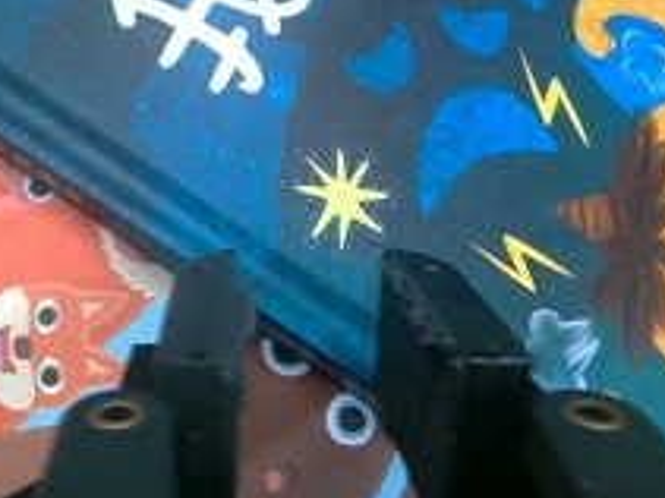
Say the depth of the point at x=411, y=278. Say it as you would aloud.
Four inches.
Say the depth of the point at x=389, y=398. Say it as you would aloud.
Four inches.
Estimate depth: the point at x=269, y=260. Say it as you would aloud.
Four inches.
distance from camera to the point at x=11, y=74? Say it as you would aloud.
Four inches.
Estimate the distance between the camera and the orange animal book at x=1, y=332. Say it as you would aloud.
Four inches.
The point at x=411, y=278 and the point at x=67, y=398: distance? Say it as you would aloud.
Two inches.
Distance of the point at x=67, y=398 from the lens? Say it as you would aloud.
Four inches.
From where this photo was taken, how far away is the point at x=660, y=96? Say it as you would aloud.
Six inches.
